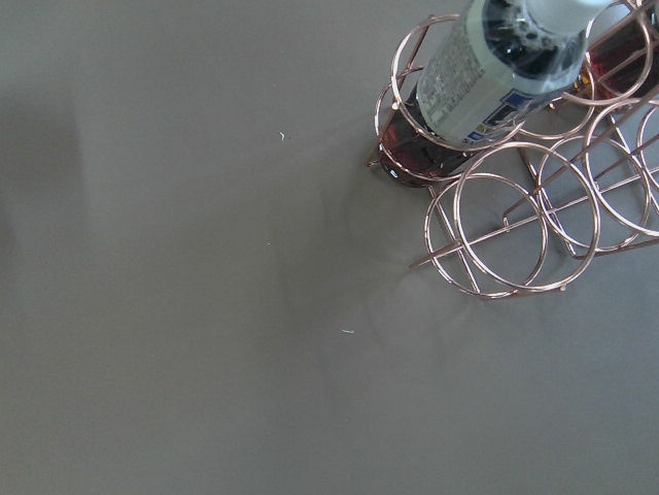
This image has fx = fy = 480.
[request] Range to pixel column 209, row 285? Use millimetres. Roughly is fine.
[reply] 361
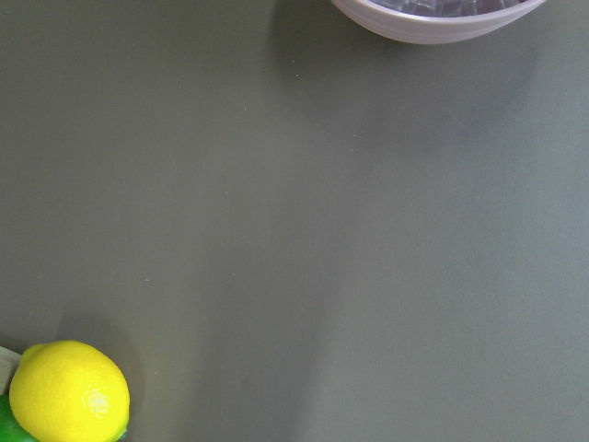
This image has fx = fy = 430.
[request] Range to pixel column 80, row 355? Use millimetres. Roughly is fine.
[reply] 305
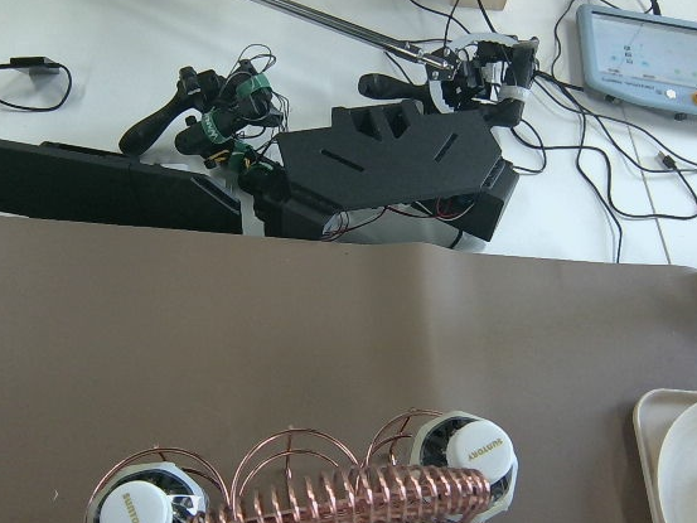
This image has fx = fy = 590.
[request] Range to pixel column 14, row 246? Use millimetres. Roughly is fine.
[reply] 557
